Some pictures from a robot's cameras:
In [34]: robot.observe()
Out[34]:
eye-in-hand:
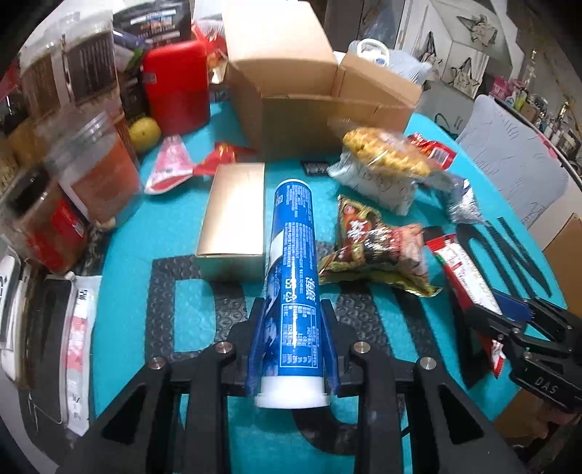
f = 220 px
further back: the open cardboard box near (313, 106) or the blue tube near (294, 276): The open cardboard box.
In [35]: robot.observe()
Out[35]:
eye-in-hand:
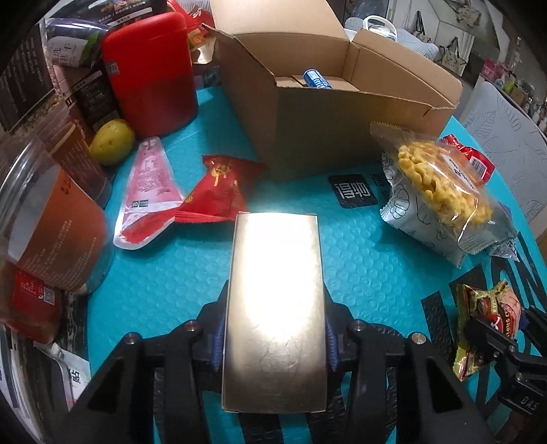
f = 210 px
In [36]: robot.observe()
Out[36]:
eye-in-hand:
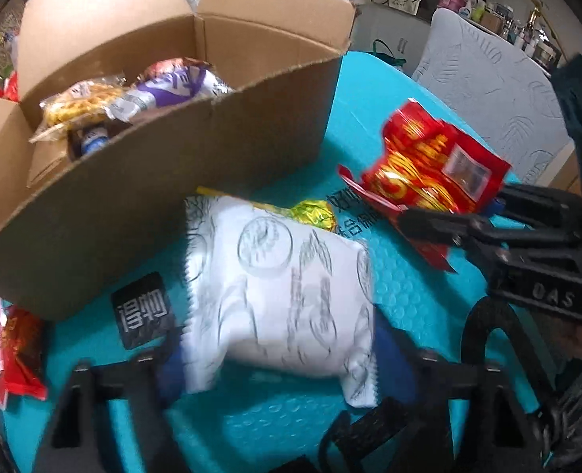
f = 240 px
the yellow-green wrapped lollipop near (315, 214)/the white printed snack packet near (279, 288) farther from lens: The yellow-green wrapped lollipop.
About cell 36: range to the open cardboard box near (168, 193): 10 cm.
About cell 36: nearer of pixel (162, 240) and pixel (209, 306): Pixel (209, 306).
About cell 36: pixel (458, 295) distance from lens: 13 cm.
